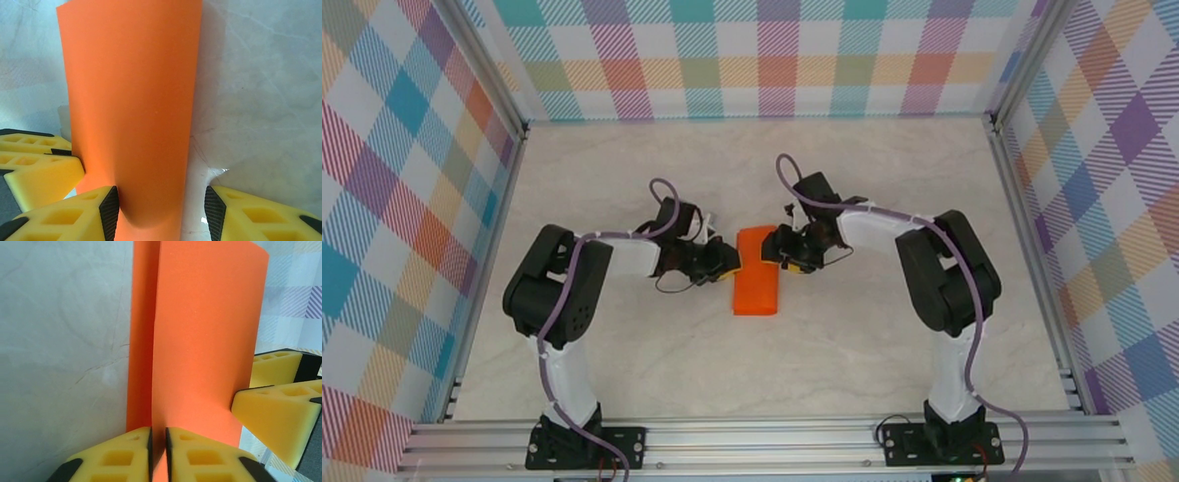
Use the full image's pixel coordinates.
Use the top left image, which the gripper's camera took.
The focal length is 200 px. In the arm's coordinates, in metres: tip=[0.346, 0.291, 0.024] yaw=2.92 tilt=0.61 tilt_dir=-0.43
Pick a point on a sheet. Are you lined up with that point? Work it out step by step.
Sheet: at (131, 110)
Spot straight below the gripper: (166, 190)
Error right in the image ≈ -0.017 m
Error up in the image ≈ 0.039 m
Image right, in the arm's axes = (cos(yaw), sin(yaw)) = (cos(2.92), sin(2.92)) = (-0.976, 0.220)
Image up, in the arm's axes = (-sin(yaw), cos(yaw)) = (-0.220, -0.976)
Move = error right × image right + error up × image up = -0.017 × (-0.976, 0.220) + 0.039 × (-0.220, -0.976) = (0.008, -0.042) m
New position = tip + move = (0.346, 0.291) + (0.008, -0.042) = (0.354, 0.249) m
Length of the move = √(0.008² + (-0.042)²) = 0.043 m
Lined up (within 0.02 m)? 0.043 ≥ 0.02, so no
